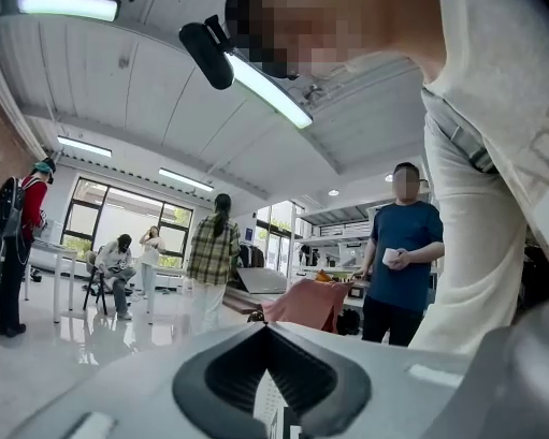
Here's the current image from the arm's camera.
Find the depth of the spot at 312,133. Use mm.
2315
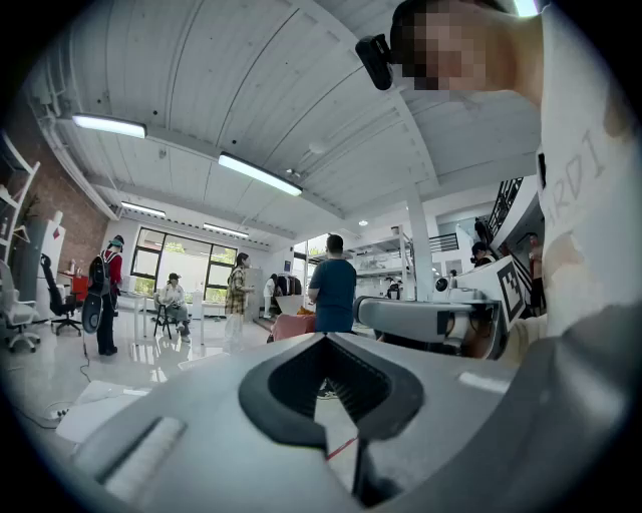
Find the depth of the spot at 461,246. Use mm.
5618
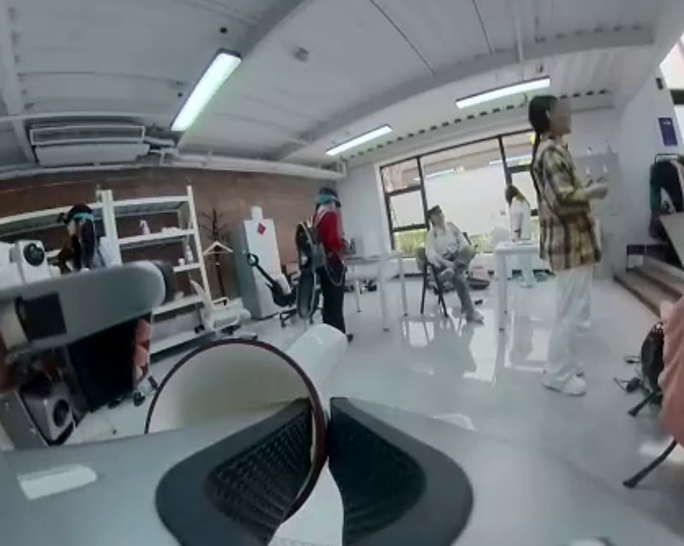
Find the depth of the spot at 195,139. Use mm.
3112
